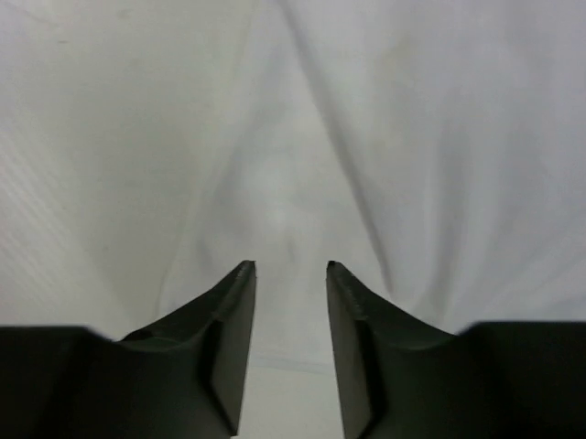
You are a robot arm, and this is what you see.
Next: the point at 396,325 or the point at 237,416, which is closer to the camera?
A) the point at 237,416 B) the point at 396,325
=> B)
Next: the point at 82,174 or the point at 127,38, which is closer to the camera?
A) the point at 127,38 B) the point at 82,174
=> A)
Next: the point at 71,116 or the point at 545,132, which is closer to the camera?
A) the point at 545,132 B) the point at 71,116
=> B)
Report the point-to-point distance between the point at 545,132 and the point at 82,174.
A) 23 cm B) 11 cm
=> A)
